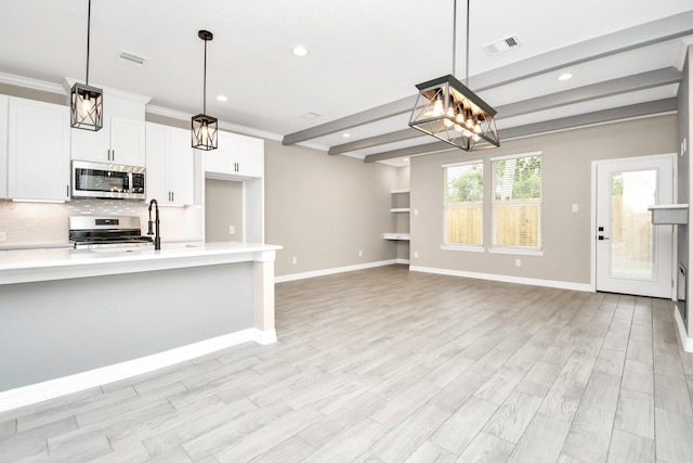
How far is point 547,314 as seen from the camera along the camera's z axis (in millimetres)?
4141

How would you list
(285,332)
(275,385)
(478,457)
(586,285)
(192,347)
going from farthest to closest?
(586,285) > (285,332) > (192,347) > (275,385) > (478,457)

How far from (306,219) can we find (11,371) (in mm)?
5120

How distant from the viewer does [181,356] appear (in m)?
2.82

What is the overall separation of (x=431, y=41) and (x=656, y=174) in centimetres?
412

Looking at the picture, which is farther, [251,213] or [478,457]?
[251,213]

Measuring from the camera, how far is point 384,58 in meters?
3.44

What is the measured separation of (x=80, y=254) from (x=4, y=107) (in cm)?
237

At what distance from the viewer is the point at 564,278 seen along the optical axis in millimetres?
5695

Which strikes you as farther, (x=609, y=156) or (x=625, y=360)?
(x=609, y=156)

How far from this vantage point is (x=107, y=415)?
6.64ft

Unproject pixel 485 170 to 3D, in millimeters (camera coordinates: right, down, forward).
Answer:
(2696, -1175, 6594)

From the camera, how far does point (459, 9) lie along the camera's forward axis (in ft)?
8.79

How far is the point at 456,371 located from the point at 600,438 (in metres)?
0.96

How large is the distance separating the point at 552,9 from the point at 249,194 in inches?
185

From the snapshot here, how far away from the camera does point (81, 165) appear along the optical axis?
3924 millimetres

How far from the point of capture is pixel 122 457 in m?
1.66

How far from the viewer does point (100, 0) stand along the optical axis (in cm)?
255

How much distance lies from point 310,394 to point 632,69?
454 centimetres

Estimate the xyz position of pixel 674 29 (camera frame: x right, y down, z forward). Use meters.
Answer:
(2.60, -1.60, 2.71)

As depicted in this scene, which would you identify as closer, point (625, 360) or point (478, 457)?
point (478, 457)

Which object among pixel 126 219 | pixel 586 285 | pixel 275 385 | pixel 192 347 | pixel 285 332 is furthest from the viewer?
pixel 586 285

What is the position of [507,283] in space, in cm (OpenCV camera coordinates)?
(291, 94, 616)
